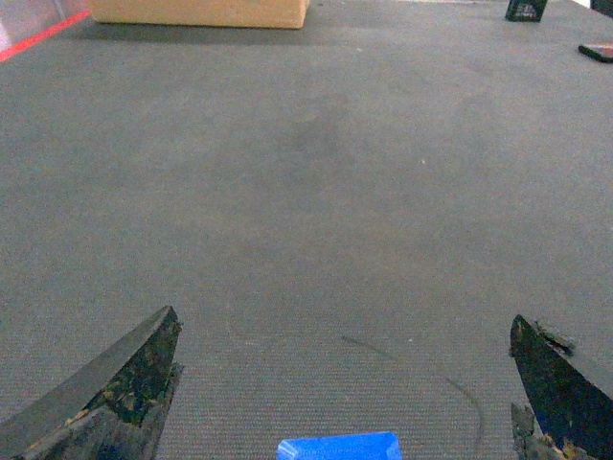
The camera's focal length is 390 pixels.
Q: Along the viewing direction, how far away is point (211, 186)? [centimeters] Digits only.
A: 39.2
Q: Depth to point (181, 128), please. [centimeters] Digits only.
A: 48.7
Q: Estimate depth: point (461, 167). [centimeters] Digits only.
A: 43.2
